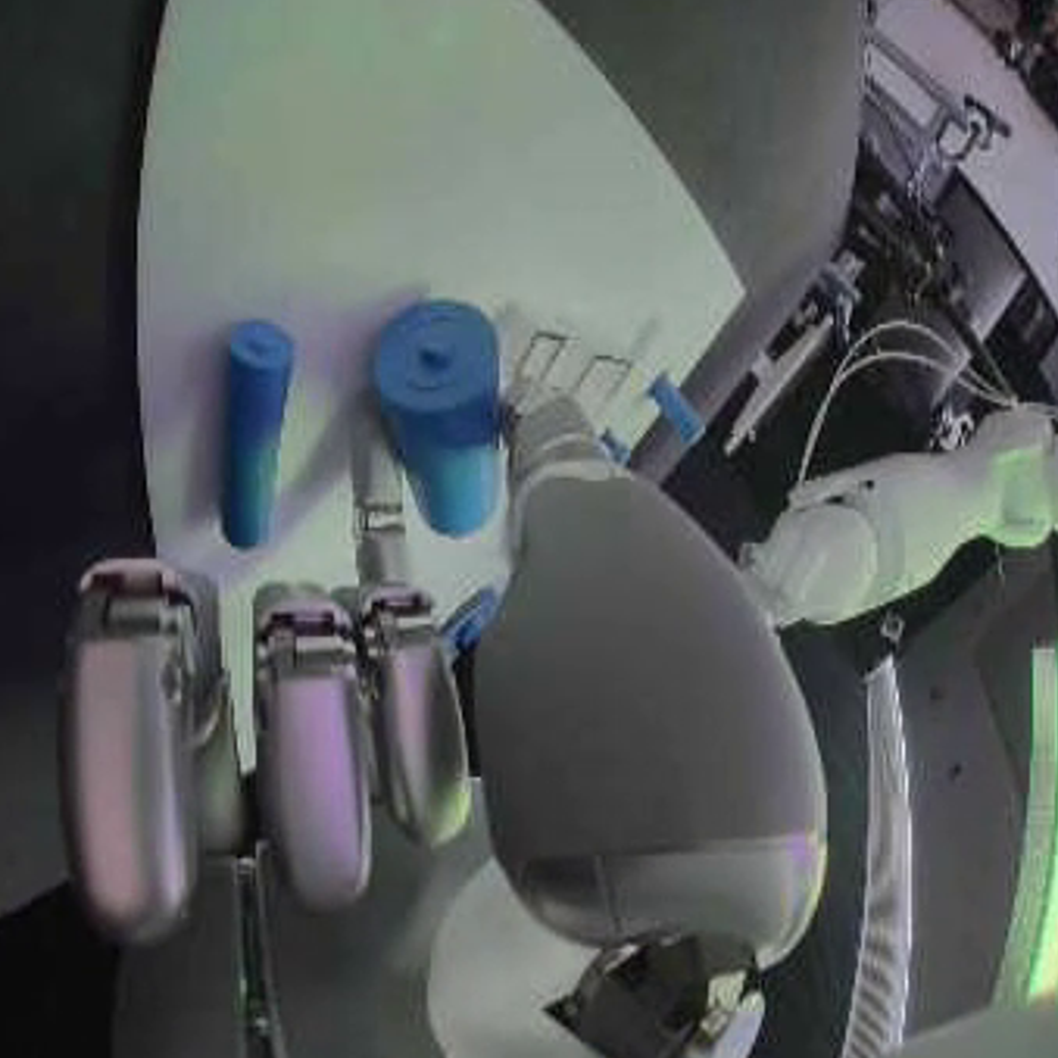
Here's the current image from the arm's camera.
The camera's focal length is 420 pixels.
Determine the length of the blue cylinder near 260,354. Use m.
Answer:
around 0.048 m
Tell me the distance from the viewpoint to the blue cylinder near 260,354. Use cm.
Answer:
around 7.6 cm
